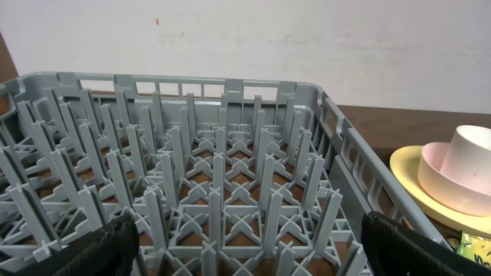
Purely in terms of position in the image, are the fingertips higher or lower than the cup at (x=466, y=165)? lower
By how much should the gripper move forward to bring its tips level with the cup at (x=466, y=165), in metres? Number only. 0.191
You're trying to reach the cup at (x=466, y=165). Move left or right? right
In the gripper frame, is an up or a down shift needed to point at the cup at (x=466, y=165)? down
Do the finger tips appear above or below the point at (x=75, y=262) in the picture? above
